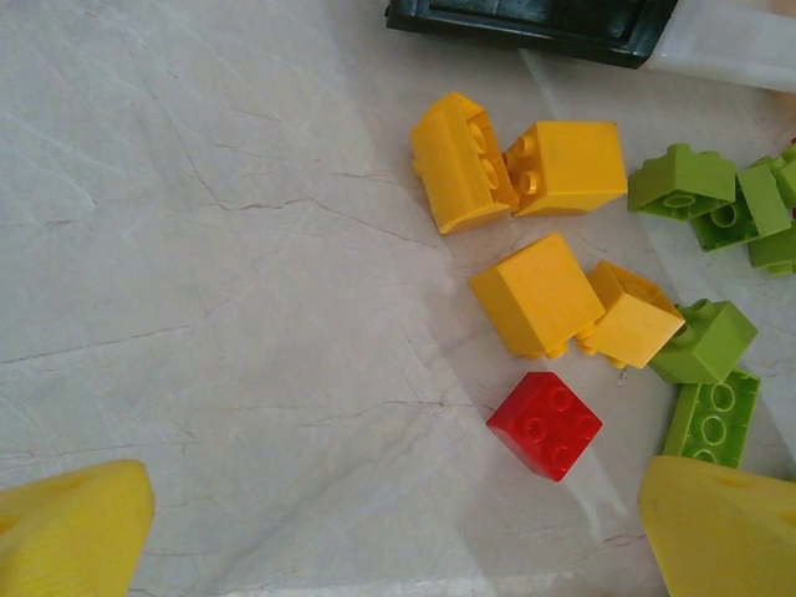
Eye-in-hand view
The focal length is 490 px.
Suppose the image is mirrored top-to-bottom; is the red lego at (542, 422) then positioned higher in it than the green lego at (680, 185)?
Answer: Yes.
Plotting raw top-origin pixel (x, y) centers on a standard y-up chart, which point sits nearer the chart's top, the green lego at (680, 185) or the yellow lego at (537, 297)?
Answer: The yellow lego.
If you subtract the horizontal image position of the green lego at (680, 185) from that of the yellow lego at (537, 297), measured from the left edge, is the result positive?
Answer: No.
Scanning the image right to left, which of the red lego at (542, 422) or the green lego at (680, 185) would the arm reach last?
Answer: The red lego.
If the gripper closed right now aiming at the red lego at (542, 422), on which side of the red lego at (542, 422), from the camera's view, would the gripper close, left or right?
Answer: Left.
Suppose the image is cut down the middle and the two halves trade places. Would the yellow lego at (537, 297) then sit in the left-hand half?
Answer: Yes.
